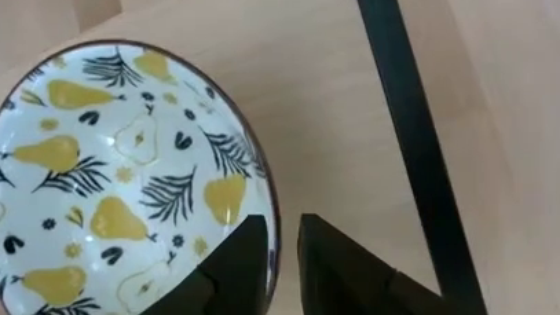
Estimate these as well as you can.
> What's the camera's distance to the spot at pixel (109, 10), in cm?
roughly 38cm
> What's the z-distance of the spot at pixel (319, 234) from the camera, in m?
roughly 0.09m
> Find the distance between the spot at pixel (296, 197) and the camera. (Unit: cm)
roughly 19cm
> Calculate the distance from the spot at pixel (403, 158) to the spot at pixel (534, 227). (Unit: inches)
roughly 7in
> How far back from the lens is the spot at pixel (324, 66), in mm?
roughly 184mm
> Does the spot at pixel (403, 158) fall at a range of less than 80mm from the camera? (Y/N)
N
